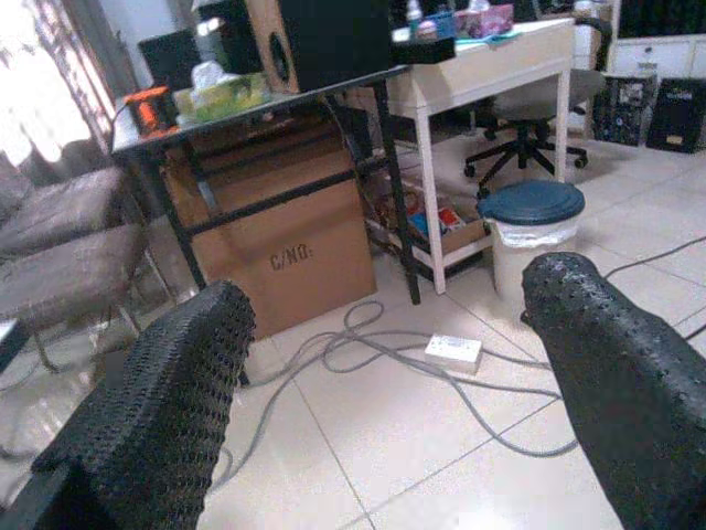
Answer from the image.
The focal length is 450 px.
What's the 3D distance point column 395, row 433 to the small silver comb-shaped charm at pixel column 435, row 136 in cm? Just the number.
Not in view
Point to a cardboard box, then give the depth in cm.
column 292, row 248, 132.4 centimeters
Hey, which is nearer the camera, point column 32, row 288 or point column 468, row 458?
point column 468, row 458
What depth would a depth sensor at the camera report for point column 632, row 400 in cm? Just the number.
6.6
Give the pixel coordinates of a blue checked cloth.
No blue checked cloth in this image
